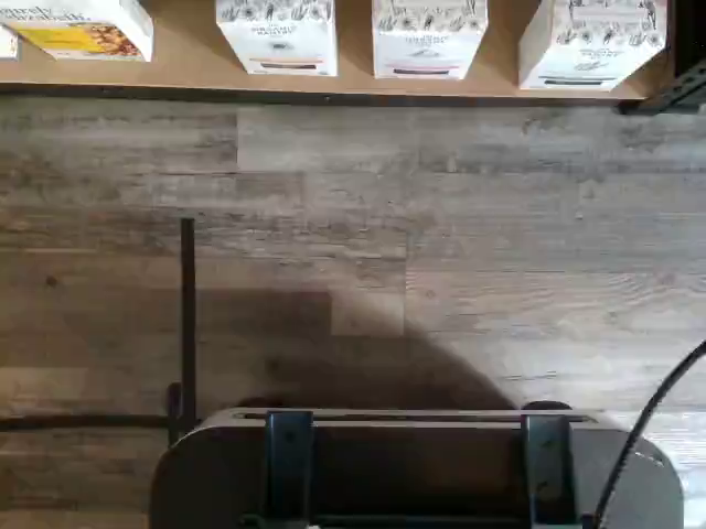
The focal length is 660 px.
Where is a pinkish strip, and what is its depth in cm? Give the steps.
Position in the image: (428, 38)
Opposite edges: (373, 40), (481, 40)
Size in the image = 481 - 373 = 108 px
True size ≈ 11.8 cm
Distance = focal length * true size / size in the image = 660 * 11.8 / 108 = 72.1 cm
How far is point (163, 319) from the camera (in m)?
0.969
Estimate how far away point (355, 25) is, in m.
0.888
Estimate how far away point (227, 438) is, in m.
0.628
